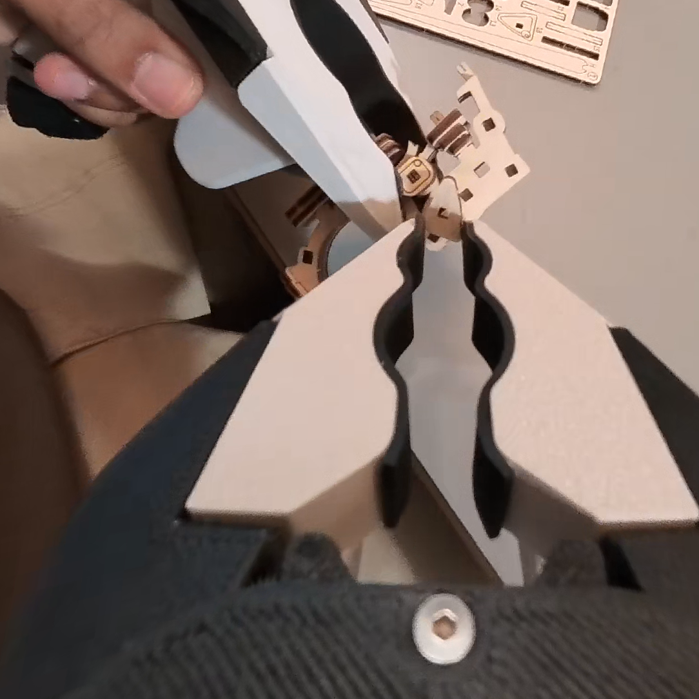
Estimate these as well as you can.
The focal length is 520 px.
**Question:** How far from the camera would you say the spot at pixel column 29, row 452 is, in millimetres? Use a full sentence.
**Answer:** The camera sees the spot at pixel column 29, row 452 at a depth of 211 millimetres.

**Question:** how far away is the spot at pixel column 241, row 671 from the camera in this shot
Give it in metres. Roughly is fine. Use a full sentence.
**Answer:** The range from the camera to the spot at pixel column 241, row 671 is 0.05 metres.

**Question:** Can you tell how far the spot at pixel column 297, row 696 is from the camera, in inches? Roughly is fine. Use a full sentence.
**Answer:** In this image, the depth of the spot at pixel column 297, row 696 is roughly 2 inches.

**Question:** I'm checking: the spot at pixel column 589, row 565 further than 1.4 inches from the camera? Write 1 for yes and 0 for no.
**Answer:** 1

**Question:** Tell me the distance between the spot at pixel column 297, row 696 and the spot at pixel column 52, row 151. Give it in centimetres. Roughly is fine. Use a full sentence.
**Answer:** The vector from the spot at pixel column 297, row 696 to the spot at pixel column 52, row 151 has a length of 32 centimetres.

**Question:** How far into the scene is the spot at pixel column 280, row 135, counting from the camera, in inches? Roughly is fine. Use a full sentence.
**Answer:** Looking through the camera, the spot at pixel column 280, row 135 is about 5 inches away.

